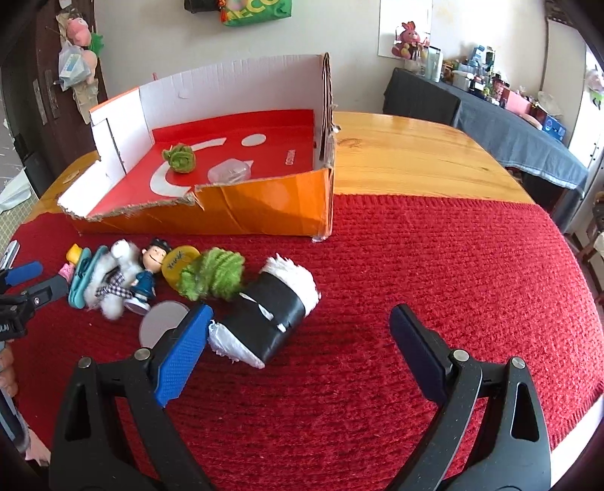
green fuzzy ball position in the image:
(180, 158)
more remote of pixel (271, 369) and pixel (205, 242):
pixel (205, 242)
pixel (335, 350) z-depth:
133 millimetres
